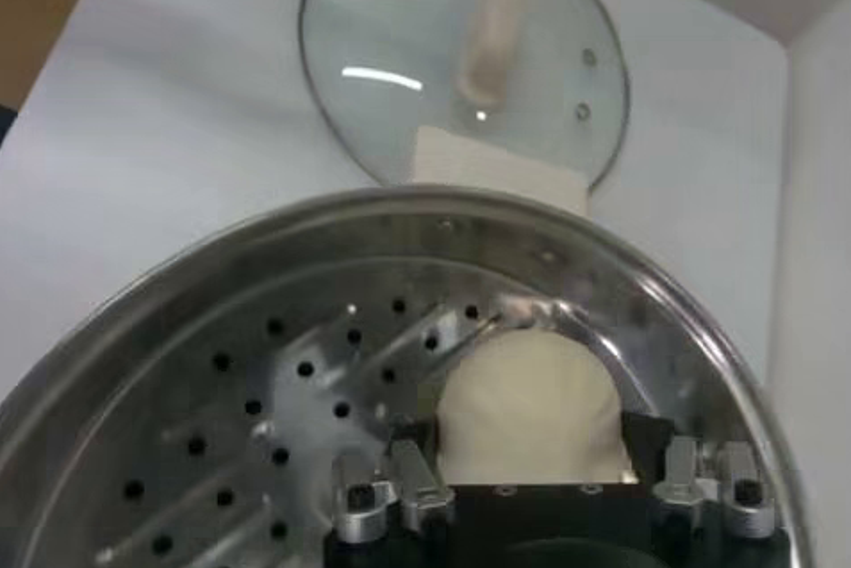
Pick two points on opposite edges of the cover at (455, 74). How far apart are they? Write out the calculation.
Actual span ≈ 28.2 cm
Edges: (305, 74), (627, 74)
Span in pixels = 627 - 305 = 322 px
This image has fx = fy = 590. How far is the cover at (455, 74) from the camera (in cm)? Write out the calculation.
Distance = focal length × actual span / span in pixels = 590 × 28.2 / 322 = 51.7 cm
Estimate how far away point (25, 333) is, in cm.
34.0
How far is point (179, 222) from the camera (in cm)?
38.3
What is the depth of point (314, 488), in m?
0.24
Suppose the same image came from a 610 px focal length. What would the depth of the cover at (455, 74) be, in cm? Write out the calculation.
Distance = focal length × actual span / span in pixels = 610 × 28.2 / 322 = 53.4 cm
